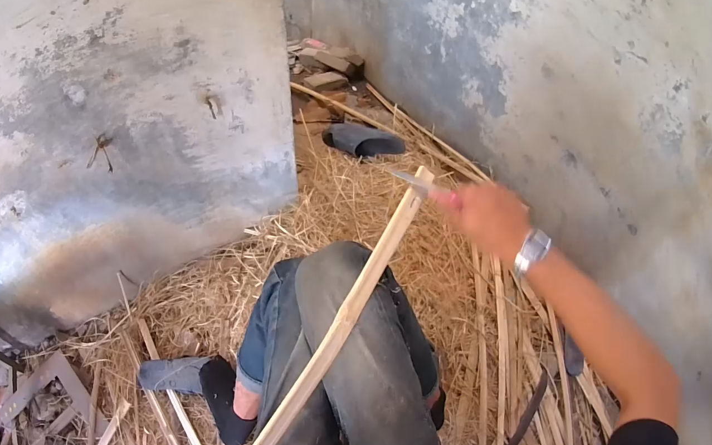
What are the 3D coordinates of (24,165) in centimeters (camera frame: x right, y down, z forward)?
(-66.4, -14.3, 44.8)

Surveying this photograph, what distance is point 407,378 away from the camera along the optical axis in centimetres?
42.1

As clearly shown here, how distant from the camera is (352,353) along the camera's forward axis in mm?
403

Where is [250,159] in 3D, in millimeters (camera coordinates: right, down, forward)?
(-265, -163, 837)

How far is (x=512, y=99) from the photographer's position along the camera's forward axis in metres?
1.00

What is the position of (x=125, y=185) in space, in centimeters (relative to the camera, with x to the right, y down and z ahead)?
(-53.0, -10.0, 66.7)

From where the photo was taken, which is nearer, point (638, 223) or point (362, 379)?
point (362, 379)

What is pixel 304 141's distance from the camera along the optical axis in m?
1.21

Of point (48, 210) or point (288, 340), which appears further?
point (48, 210)

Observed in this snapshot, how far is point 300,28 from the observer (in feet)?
6.70

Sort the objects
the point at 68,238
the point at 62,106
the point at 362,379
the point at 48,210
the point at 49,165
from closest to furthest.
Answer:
the point at 362,379, the point at 62,106, the point at 49,165, the point at 48,210, the point at 68,238

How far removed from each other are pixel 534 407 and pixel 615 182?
64.7 centimetres

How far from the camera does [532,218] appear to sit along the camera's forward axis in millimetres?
1098

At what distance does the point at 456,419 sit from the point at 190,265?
871mm

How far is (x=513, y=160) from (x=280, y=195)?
2.577 feet

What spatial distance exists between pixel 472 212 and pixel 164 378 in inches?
32.38

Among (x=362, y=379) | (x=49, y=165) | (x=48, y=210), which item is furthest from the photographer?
(x=48, y=210)

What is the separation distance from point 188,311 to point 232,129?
53.3 cm

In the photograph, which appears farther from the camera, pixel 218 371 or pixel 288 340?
pixel 218 371

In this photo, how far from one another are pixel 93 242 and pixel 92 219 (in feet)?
0.27

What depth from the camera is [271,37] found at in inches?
23.85

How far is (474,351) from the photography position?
2.790 feet

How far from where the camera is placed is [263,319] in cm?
55.1
